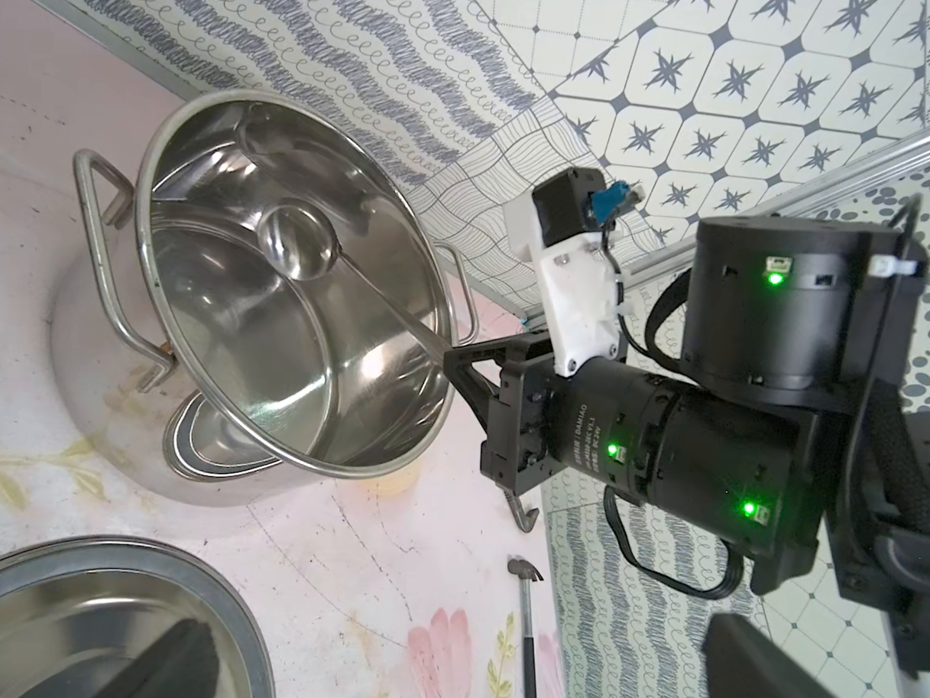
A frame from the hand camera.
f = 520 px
* **the steel pot at (251, 380) distance from fingertips:** 42.7 centimetres
